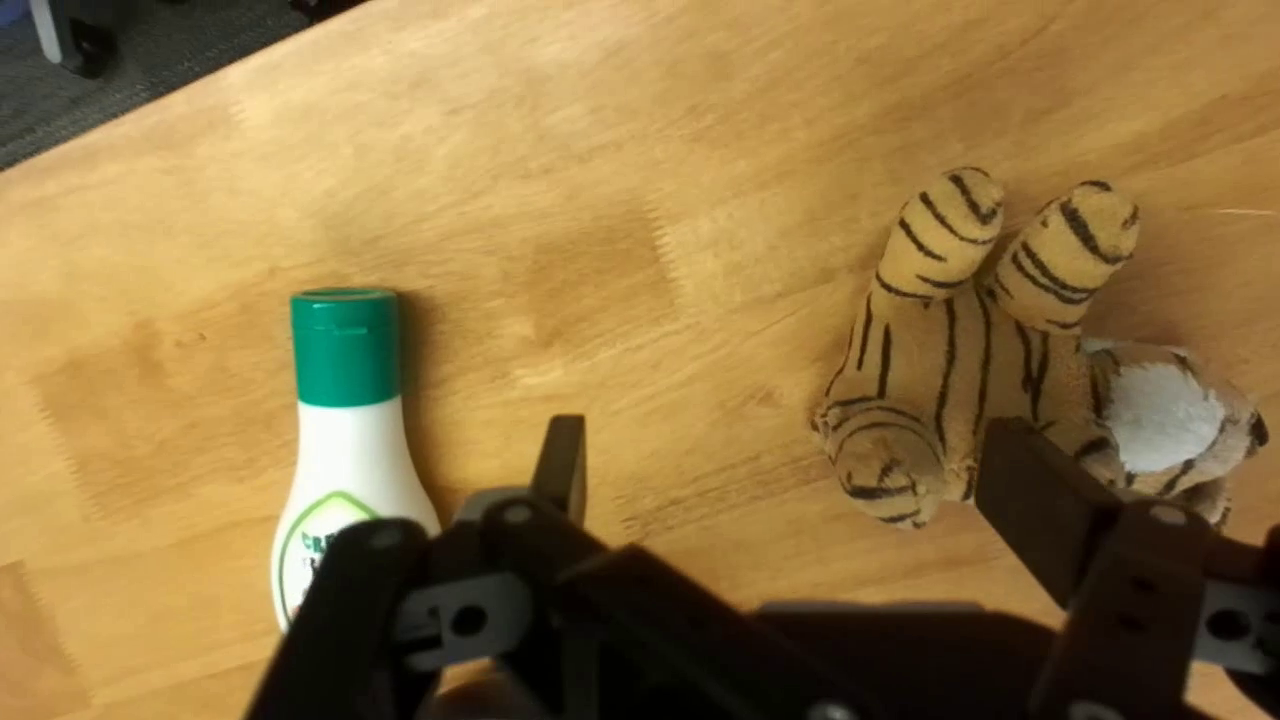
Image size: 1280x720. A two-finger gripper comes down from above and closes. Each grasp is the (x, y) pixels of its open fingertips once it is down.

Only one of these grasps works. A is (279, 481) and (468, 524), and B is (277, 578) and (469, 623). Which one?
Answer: A

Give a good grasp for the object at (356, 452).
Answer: [[284, 425], [479, 477]]

